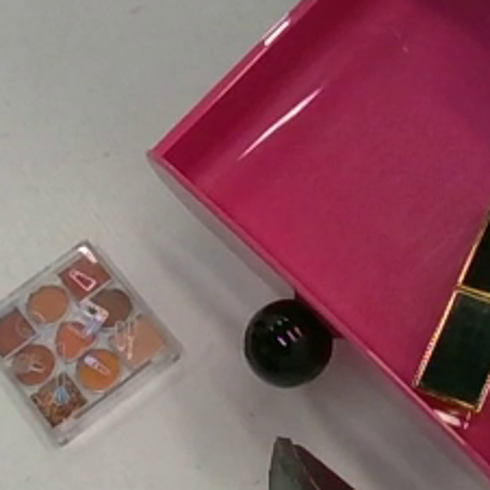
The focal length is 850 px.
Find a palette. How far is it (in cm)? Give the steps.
Position in the image: (74, 337)
Opposite edges: (13, 387), (138, 293)
Size in the image = √((138 − 13)² + (387 − 293)²) = 156 px
True size ≈ 6.9 cm
Distance = focal length × true size ÷ size in the image = 850 × 6.9 ÷ 156 = 37.6 cm
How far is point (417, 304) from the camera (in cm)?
30.0
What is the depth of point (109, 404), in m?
0.367
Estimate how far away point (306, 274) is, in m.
0.314
